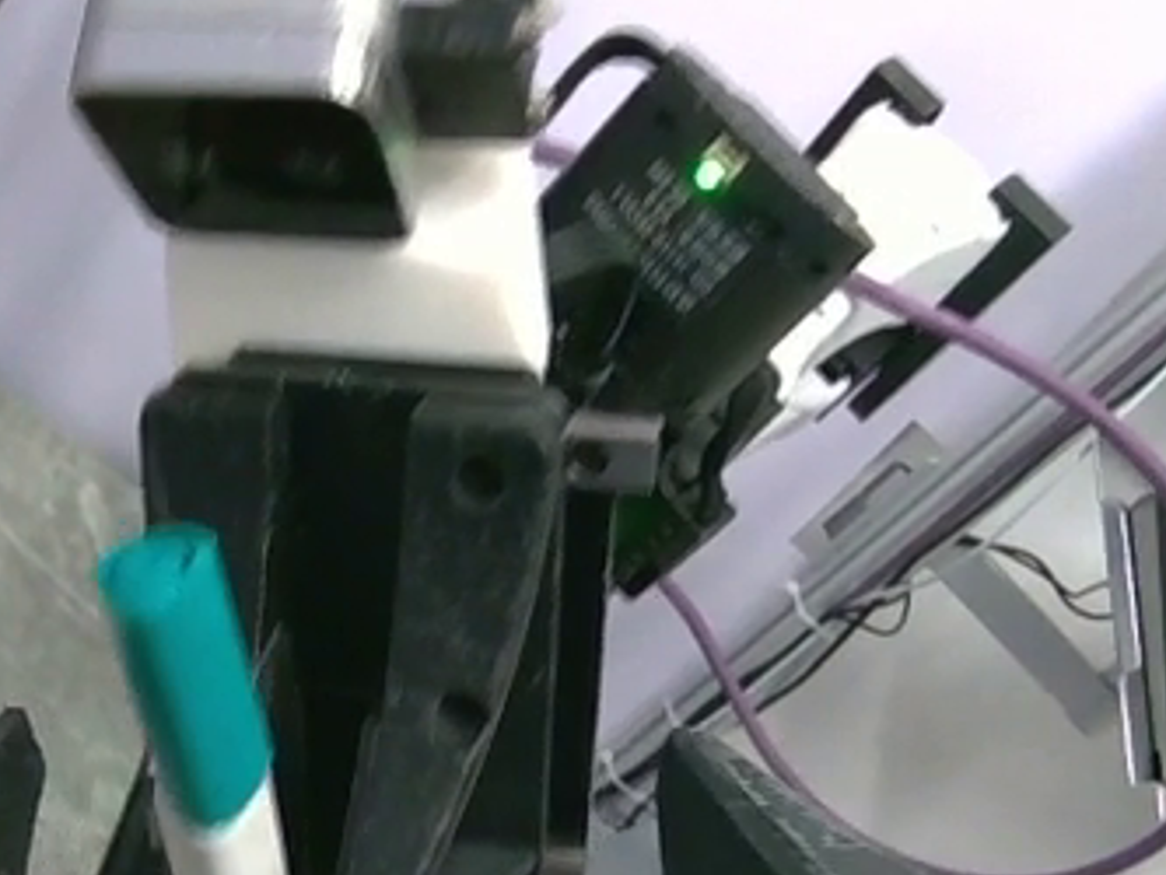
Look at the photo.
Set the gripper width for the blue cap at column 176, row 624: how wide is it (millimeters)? About 12 mm.
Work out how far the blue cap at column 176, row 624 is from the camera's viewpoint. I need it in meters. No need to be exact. About 0.12 m.
